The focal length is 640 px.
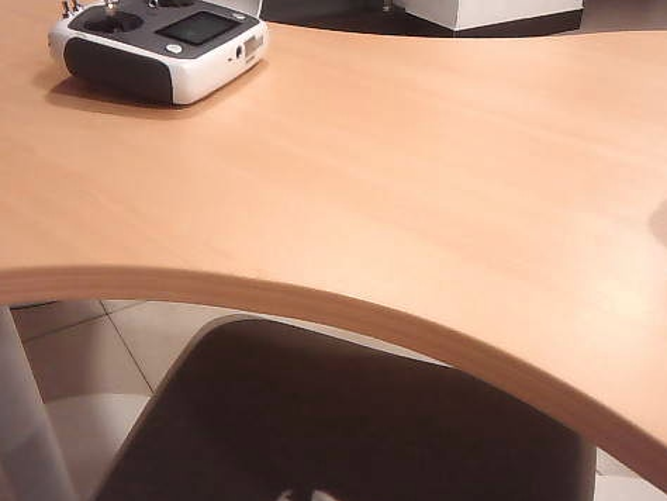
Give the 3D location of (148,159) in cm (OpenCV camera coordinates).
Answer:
(-13.5, -6.6, 47.6)

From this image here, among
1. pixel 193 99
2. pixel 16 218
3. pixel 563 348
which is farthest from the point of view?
pixel 193 99

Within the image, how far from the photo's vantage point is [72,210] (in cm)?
41.2

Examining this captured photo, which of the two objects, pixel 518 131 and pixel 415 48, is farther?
pixel 415 48

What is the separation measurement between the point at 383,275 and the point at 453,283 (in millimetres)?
39

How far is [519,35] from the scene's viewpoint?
346.4 cm

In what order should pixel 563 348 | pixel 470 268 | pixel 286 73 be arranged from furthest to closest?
pixel 286 73
pixel 470 268
pixel 563 348

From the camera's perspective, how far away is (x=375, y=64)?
66.9 centimetres

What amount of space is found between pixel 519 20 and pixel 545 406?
3.475 metres

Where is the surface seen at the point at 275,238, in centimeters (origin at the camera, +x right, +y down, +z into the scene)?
(-3.5, -0.7, 38.6)

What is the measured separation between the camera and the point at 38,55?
0.677 metres

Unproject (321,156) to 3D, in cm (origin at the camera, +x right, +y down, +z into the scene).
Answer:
(-0.9, -7.0, 48.3)

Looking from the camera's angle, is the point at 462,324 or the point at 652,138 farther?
the point at 652,138

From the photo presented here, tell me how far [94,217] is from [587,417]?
1.001ft

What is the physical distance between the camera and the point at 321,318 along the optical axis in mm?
349

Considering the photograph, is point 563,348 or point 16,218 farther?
point 16,218

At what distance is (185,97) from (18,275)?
9.64 inches

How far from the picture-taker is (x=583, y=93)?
0.602 meters

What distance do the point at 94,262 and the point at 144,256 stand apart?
2.6 cm

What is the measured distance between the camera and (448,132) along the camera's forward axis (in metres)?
0.522

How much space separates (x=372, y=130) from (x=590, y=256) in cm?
22.2

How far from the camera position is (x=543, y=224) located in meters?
0.401

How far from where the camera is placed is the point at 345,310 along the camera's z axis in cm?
34.1
